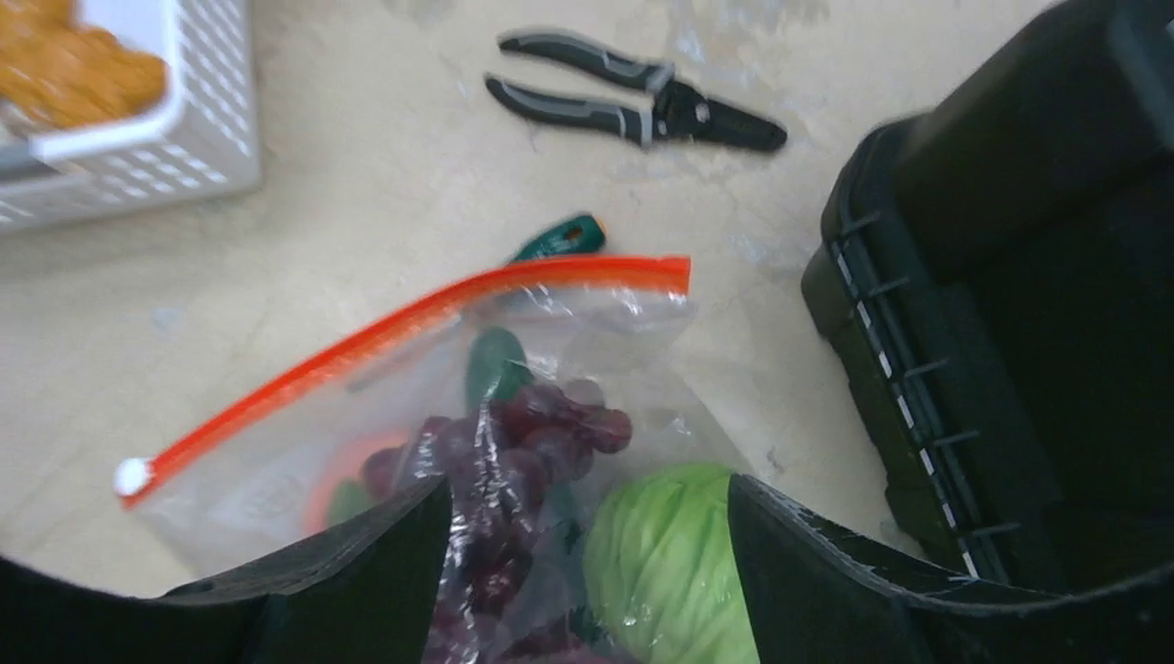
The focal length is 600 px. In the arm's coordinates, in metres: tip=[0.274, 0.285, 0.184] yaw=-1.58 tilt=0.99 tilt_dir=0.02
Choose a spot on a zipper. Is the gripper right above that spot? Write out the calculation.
Zipper: pixel (658, 275)
Spot straight below the gripper: (603, 491)
Gap right in the picture ~ 0.022 m
Gap up in the picture ~ 0.074 m
Picture right, in the arm's axes = (cos(yaw), sin(yaw)) = (cos(-1.58), sin(-1.58)) = (-0.009, -1.000)
Picture up, in the arm's axes = (-sin(yaw), cos(yaw)) = (1.000, -0.009)
Move = gap right * picture right + gap up * picture up = 0.022 * (-0.009, -1.000) + 0.074 * (1.000, -0.009) = (0.074, -0.023) m
Goal = tip + move = (0.274, 0.285) + (0.074, -0.023) = (0.348, 0.262) m
Distance to move = sqrt(0.074**2 + (-0.023)**2) = 0.077 m
Lined up (within 0.02 m)? 0.077 >= 0.02, so no
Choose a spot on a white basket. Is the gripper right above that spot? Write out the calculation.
White basket: pixel (173, 155)
Spot straight below the gripper: (603, 491)
Gap right in the picture ~ -0.208 m
Gap up in the picture ~ 0.159 m
Picture right, in the arm's axes = (cos(yaw), sin(yaw)) = (cos(-1.58), sin(-1.58)) = (-0.009, -1.000)
Picture up, in the arm's axes = (-sin(yaw), cos(yaw)) = (1.000, -0.009)
Move = gap right * picture right + gap up * picture up = -0.208 * (-0.009, -1.000) + 0.159 * (1.000, -0.009) = (0.161, 0.207) m
Goal = tip + move = (0.274, 0.285) + (0.161, 0.207) = (0.435, 0.492) m
Distance to move = sqrt(0.161**2 + 0.207**2) = 0.262 m
Lined up (within 0.02 m)? 0.262 >= 0.02, so no
